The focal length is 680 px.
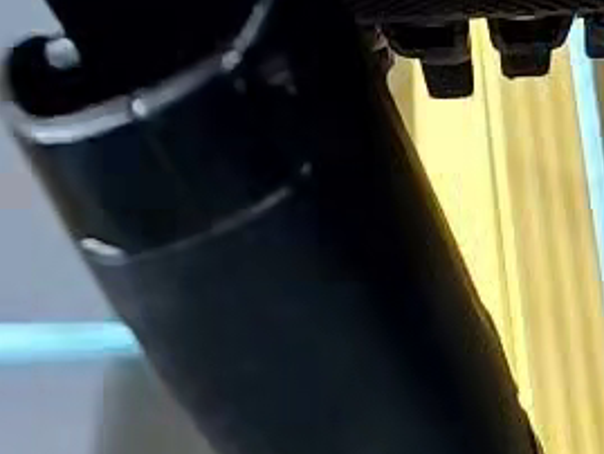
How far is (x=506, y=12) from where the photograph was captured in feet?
0.239

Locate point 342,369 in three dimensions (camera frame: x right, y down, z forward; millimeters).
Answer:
(4, 13, 63)

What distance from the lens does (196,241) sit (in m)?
0.058

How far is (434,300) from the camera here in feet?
0.208

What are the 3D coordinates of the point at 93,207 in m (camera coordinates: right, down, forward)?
(-0.016, -0.001, 0.059)

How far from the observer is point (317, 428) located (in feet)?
0.218

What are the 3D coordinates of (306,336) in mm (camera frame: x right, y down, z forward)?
(1, 10, 62)

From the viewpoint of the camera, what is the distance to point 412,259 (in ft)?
0.202

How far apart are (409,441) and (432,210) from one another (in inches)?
0.93

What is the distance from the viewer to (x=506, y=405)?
0.072 m

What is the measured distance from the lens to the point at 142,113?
54 mm

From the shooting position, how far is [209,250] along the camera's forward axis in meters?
0.058

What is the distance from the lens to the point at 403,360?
0.207 feet

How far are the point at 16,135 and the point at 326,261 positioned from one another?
2.6cm
